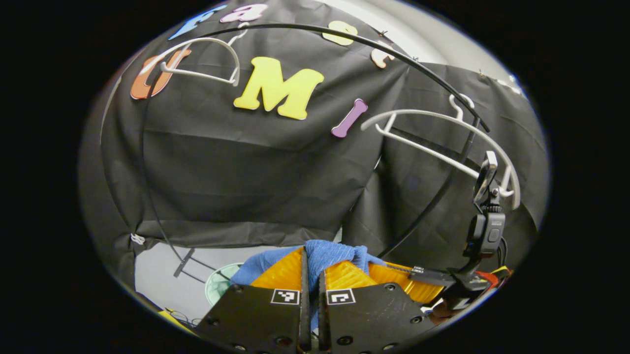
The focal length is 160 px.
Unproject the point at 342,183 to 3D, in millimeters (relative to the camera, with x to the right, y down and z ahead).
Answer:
(196, 27, 1032)

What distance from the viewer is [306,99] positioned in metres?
0.609

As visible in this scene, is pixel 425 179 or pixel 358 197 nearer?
pixel 425 179

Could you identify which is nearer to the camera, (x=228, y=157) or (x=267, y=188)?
(x=228, y=157)

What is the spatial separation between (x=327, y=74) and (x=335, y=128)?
0.318 meters

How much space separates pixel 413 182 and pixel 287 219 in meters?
0.880

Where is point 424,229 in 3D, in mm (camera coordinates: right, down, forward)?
(652, 335, 711)

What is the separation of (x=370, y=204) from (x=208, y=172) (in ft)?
3.435

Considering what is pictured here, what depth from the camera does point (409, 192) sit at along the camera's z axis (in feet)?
2.612

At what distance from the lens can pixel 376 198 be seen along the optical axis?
42.20 inches

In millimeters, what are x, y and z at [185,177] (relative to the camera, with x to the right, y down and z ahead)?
(-590, -10, 556)

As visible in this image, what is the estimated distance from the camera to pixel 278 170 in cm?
77.7

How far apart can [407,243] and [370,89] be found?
3.517ft

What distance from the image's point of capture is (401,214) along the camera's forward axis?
2.747ft

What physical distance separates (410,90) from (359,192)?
903mm

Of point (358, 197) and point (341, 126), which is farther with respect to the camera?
point (358, 197)

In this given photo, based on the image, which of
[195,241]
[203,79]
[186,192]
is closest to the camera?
[203,79]

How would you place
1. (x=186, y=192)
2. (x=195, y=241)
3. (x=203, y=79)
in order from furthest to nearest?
(x=195, y=241) → (x=186, y=192) → (x=203, y=79)

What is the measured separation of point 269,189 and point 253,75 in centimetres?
64.8

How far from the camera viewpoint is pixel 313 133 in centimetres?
72.2

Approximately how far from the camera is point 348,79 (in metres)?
0.619

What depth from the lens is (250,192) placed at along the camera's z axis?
795mm

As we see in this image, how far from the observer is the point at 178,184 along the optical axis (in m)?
0.554
